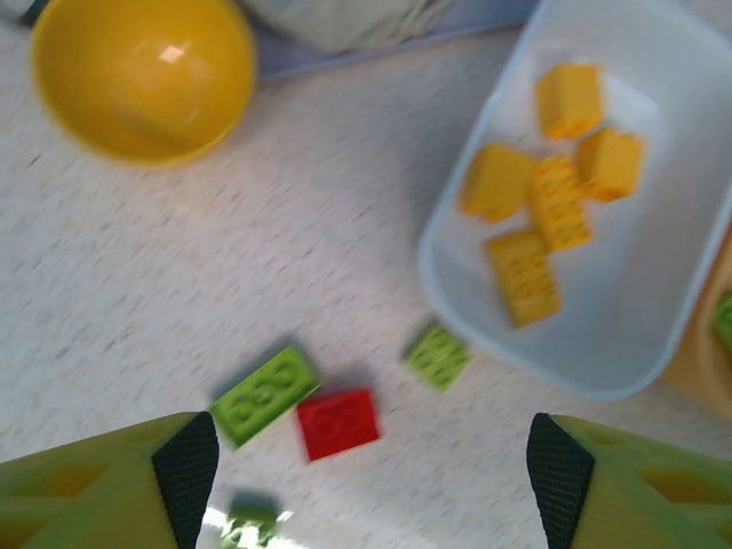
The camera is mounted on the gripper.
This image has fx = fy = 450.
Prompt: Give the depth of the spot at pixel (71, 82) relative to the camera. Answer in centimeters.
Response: Close to 24.0 cm.

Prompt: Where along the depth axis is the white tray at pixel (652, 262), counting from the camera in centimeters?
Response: About 29.8 cm.

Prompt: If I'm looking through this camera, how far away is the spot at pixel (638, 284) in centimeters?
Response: The camera is 30.1 cm from the spot at pixel (638, 284).

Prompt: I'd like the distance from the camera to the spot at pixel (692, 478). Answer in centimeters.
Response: Roughly 6.7 cm.

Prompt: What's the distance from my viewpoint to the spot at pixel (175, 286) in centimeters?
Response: 27.9 cm from the camera.

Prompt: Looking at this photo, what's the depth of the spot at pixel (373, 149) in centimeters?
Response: It's 30.6 cm away.

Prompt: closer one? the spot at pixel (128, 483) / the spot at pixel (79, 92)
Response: The spot at pixel (128, 483) is closer.

